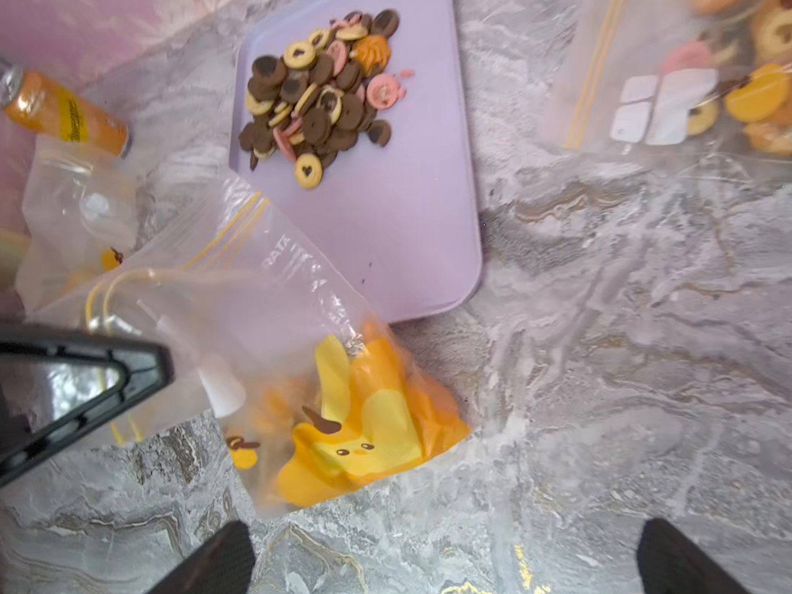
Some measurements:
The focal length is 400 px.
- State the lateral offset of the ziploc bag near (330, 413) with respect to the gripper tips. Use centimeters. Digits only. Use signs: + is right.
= -5.8
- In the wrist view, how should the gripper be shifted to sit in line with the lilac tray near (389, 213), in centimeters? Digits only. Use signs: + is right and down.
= -4.6, -0.9
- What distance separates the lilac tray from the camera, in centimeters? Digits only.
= 34.4
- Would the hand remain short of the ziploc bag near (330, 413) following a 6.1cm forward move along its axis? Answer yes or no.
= yes
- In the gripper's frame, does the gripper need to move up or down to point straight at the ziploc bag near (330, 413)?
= down
